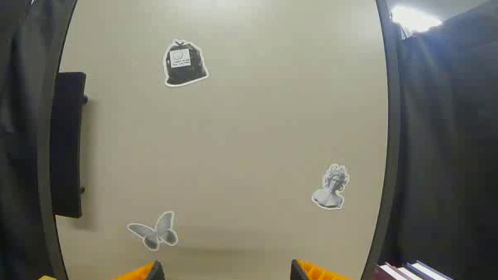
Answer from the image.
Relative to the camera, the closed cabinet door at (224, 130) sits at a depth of 13 in.
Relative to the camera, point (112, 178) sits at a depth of 12 in.
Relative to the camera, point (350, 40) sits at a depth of 13 in.
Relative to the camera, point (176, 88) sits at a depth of 12 in.
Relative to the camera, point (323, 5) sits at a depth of 13 in.
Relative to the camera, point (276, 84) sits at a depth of 13 in.
